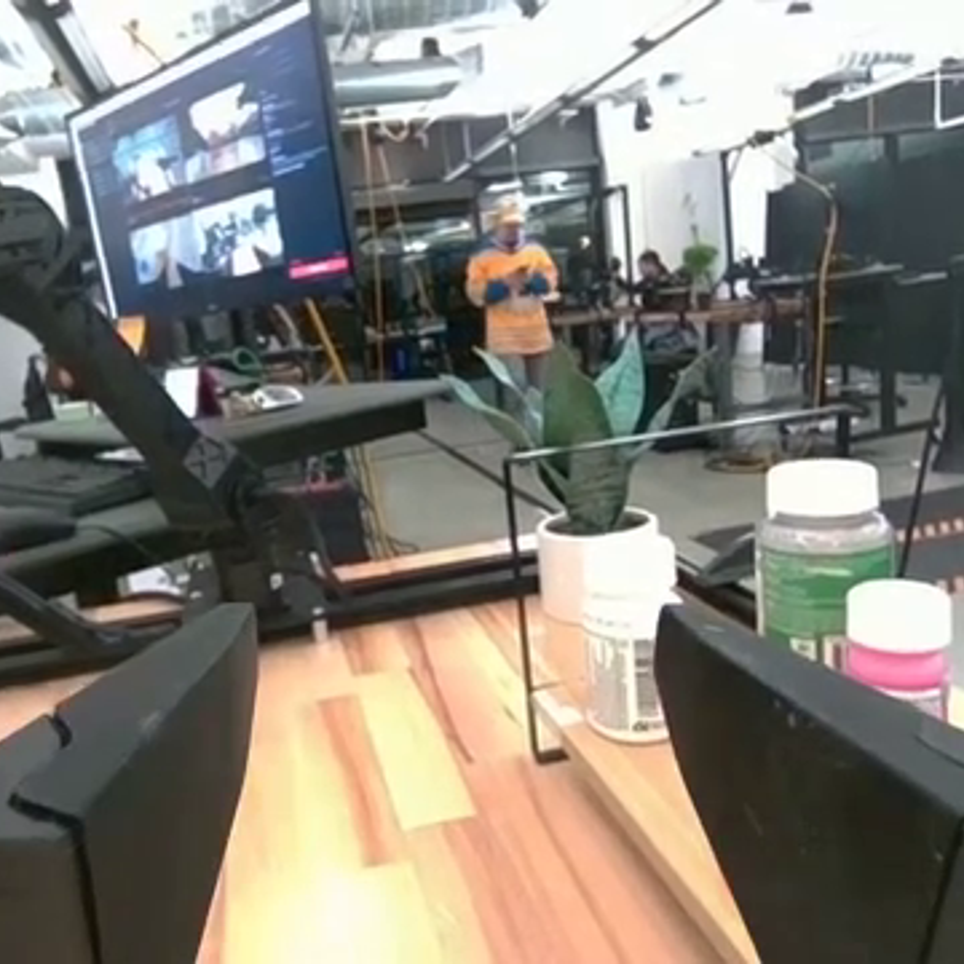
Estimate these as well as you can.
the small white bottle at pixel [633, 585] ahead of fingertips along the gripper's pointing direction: 11 inches
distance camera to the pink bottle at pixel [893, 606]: 14 inches
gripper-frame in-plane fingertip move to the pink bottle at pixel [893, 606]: right by 8 inches, then down by 4 inches
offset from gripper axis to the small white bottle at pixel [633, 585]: right by 4 inches, then down by 5 inches
